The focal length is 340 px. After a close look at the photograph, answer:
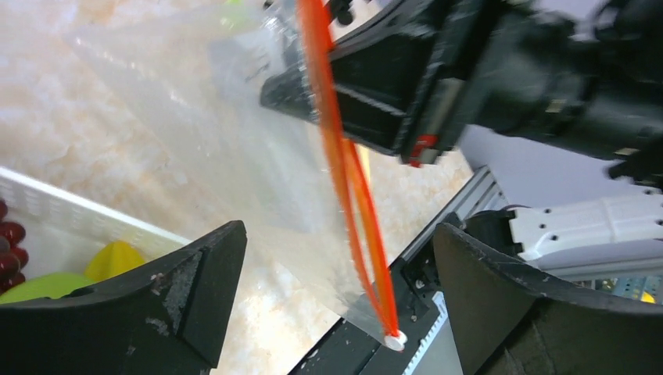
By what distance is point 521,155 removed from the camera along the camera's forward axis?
73.0 centimetres

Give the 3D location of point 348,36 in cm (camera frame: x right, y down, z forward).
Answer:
(0.6, -8.0, 17.8)

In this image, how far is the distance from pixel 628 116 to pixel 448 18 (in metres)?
0.107

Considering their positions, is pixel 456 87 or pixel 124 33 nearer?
pixel 456 87

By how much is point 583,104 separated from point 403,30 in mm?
97

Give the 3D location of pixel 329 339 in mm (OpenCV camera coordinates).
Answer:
(-9, 187, 414)

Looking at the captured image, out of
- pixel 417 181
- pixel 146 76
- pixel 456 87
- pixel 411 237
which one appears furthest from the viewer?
pixel 417 181

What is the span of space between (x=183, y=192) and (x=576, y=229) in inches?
18.34

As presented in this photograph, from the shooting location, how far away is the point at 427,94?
16.0 centimetres

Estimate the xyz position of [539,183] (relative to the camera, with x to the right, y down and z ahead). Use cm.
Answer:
(44.1, -0.8, 73.0)

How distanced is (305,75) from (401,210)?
42.5 cm

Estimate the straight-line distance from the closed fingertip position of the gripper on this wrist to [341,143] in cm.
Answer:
5.7

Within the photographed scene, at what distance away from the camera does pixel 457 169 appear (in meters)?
0.717

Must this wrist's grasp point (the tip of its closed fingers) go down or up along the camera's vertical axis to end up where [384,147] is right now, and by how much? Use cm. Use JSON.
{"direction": "up", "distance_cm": 4.1}

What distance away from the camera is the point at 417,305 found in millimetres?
515

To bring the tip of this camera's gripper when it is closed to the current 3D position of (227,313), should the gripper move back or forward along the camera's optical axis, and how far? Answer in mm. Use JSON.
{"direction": "back", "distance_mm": 22}

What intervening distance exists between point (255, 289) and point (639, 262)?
0.724m

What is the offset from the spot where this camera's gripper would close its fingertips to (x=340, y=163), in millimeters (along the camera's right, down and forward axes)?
(2, -33, 39)

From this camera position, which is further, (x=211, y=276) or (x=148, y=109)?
(x=148, y=109)

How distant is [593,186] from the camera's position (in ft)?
2.170

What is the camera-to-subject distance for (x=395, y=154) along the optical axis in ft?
0.601

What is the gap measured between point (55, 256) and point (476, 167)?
2.581ft

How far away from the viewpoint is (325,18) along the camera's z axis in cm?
16.4

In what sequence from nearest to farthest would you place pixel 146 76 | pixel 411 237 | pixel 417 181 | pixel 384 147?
pixel 384 147, pixel 146 76, pixel 411 237, pixel 417 181

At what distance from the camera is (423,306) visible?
52.0cm

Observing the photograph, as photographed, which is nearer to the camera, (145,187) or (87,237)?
(87,237)

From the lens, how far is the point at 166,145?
1.206ft
